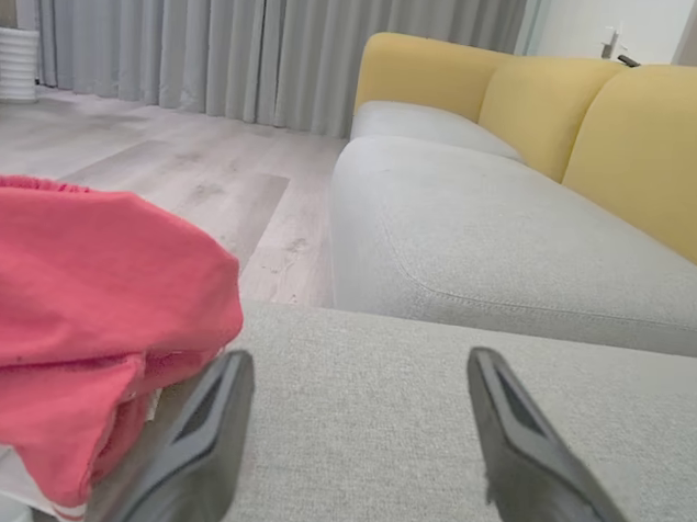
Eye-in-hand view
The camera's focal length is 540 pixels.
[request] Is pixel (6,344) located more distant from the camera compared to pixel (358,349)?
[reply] nope
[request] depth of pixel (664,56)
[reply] 69.1 inches
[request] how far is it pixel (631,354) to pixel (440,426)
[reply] 9.5 inches
